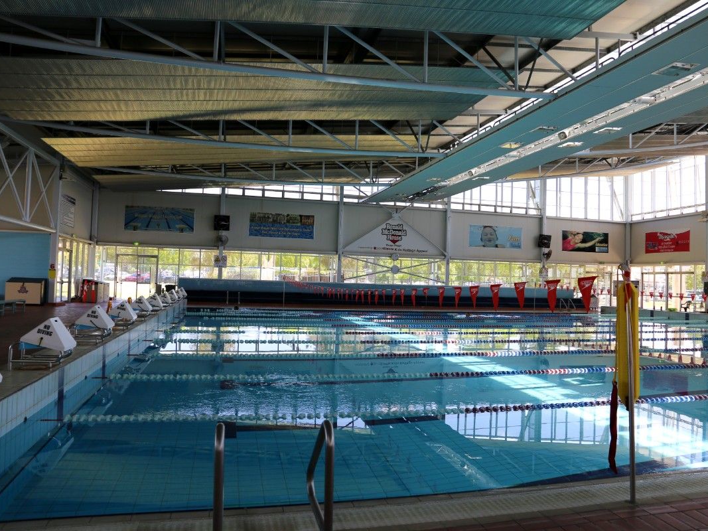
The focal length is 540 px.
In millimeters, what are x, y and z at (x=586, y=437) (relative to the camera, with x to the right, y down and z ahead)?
(2028, 1499, 4635)

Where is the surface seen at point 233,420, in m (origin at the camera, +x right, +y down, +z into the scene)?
(-1.09, 1.40, 4.90)

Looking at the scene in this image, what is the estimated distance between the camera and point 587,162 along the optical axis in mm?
19973

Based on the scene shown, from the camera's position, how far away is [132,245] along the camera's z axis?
2171 cm

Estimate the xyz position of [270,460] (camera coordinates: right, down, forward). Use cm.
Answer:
(-61, 142, 396)

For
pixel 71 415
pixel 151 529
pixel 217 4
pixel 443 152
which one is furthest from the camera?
pixel 443 152

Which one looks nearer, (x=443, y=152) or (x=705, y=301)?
(x=443, y=152)

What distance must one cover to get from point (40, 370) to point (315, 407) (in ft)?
8.59

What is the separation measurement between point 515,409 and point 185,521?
3.85 meters

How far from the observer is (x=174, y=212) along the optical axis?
72.0 ft

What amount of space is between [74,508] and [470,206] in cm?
2351

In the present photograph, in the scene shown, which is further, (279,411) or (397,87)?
(397,87)

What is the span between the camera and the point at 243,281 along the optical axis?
64.3 ft

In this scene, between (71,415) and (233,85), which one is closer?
(71,415)

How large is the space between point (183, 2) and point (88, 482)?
5361 millimetres

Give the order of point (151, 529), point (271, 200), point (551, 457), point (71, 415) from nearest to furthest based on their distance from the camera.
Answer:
point (151, 529) < point (551, 457) < point (71, 415) < point (271, 200)

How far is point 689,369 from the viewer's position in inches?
314

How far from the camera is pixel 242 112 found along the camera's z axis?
436 inches

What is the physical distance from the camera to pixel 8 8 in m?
6.32

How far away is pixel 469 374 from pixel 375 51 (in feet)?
15.4

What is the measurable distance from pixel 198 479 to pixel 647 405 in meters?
4.80

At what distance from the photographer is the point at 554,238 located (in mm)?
25897

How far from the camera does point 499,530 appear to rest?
2411 mm
